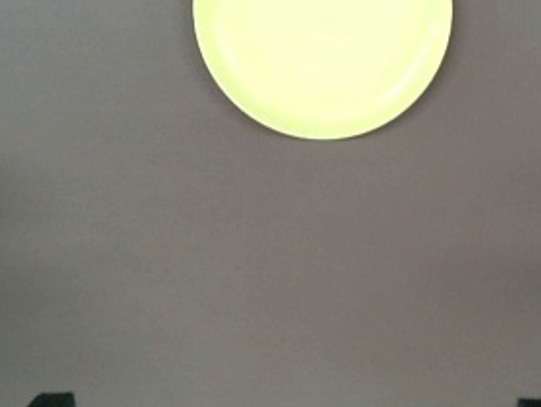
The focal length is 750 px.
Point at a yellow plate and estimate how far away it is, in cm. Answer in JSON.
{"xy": [320, 6], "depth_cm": 54.1}
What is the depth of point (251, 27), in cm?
54.4
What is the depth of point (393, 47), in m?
0.545
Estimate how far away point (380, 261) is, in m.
0.578
